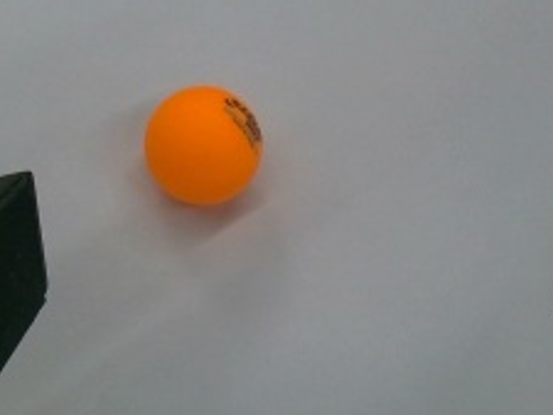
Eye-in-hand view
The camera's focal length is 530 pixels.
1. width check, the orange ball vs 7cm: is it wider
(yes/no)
no
